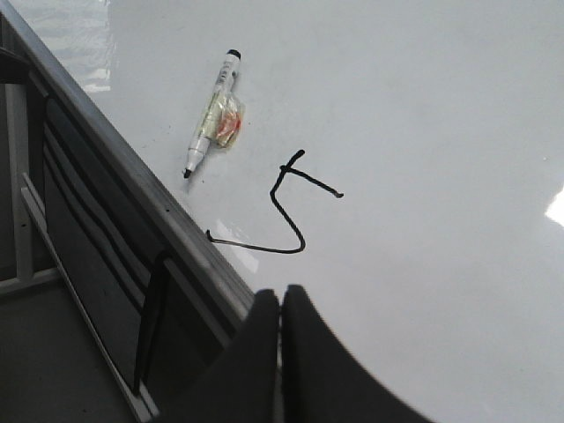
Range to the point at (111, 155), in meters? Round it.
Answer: 0.44 m
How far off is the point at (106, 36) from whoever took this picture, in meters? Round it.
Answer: 0.54 m
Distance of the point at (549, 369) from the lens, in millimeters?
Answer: 241 mm
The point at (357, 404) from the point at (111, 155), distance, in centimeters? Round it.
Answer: 43 cm
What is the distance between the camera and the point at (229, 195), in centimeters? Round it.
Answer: 37 cm
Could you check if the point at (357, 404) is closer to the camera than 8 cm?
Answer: Yes
